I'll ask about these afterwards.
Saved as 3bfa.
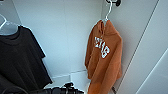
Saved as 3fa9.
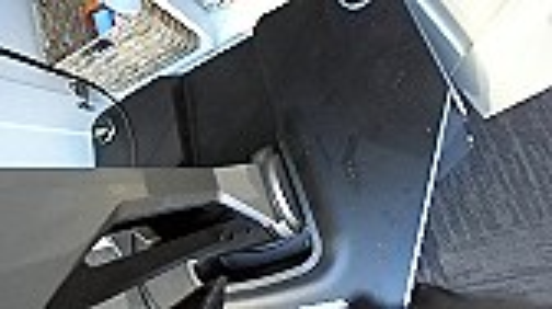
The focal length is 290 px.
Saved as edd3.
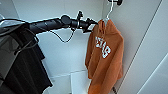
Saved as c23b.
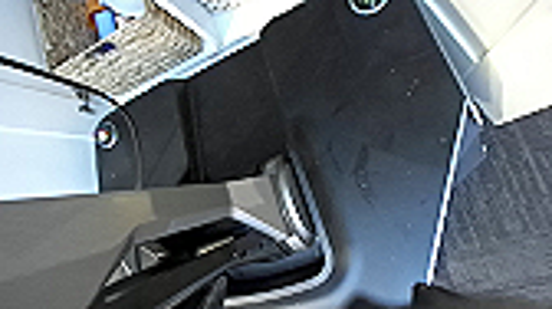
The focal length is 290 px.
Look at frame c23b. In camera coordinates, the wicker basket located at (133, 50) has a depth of 25.5 inches.
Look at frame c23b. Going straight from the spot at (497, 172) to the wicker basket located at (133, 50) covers 32.6 inches.
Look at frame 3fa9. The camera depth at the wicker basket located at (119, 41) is 24.9 inches.
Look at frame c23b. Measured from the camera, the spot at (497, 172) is 23.2 inches away.
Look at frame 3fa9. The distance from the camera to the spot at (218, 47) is 28.9 inches.
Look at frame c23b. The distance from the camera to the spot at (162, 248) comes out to 11.7 inches.
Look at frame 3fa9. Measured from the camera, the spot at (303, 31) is 18.1 inches away.
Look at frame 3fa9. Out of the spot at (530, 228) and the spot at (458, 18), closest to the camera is the spot at (458, 18).
